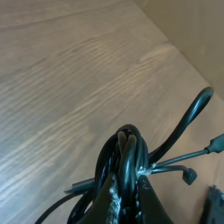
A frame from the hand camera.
Prompt: From the camera, how far is the point at (73, 149)?
1) 0.087 m 2) 0.180 m 3) 0.373 m
Response: 3

Prompt: How much distance lies between the point at (73, 149) and the point at (37, 40), point to point?
1) 0.500 m 2) 0.127 m 3) 0.064 m 4) 0.252 m
Response: 4

Prompt: How far is the point at (49, 71) from where the picture was taken?
1) 0.773 m 2) 0.428 m
Response: 2

Prompt: What's the range from the camera to the point at (48, 64)?
1) 0.906 m 2) 0.435 m
Response: 2

